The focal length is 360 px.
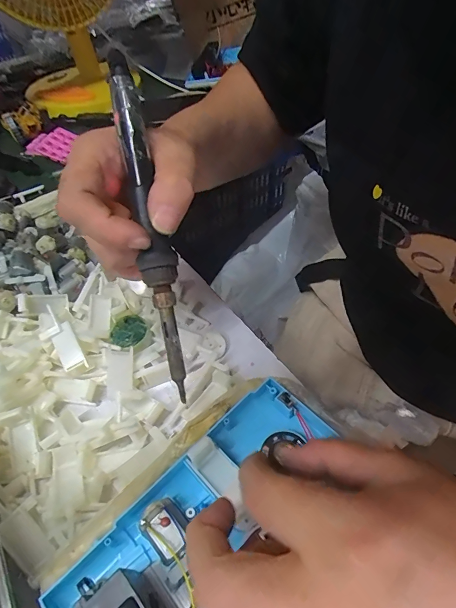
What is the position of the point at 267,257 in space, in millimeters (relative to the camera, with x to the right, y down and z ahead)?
(84, -100, 777)

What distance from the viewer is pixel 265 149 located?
1.248 feet

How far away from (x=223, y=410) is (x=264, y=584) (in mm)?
108

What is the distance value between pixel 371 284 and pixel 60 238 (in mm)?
349

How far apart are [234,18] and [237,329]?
0.631m

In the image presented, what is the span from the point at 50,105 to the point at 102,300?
429 millimetres

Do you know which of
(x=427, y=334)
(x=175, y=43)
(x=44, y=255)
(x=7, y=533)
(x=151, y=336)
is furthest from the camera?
(x=175, y=43)

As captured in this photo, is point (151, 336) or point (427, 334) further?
point (427, 334)

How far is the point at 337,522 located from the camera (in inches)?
4.93

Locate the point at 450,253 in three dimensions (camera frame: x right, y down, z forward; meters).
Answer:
(0.107, -0.025, 0.176)

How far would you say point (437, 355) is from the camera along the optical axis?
0.404 metres

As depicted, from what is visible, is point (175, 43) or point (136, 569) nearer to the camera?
point (136, 569)

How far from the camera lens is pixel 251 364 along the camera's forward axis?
0.291 metres

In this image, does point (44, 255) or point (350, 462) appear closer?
point (350, 462)

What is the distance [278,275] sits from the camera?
2.551ft

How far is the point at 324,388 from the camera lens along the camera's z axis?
13.89 inches

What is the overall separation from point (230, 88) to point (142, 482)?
33.6 cm

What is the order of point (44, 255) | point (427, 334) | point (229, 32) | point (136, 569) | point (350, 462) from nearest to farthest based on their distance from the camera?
point (350, 462) < point (136, 569) < point (44, 255) < point (427, 334) < point (229, 32)

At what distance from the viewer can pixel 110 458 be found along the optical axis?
25.2cm

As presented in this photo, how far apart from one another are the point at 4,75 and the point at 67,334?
745mm

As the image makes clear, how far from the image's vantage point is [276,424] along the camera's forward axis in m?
0.227

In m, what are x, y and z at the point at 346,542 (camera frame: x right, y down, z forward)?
(0.039, 0.079, 0.120)

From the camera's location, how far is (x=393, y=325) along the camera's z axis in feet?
1.403
